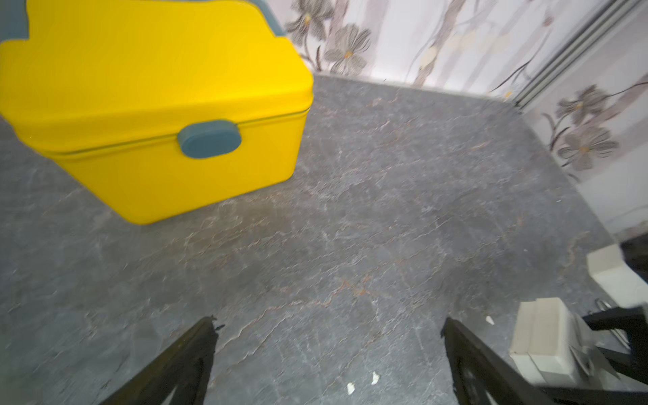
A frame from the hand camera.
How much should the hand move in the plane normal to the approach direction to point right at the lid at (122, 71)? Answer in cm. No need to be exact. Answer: left by 14 cm, then up by 9 cm
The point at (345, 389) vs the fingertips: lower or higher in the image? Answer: lower
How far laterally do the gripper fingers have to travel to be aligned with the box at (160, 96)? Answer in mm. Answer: left by 118 mm
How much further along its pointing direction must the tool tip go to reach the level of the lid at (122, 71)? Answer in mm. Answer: about 118 mm
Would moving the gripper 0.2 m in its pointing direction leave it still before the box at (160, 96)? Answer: no
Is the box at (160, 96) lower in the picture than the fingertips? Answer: no
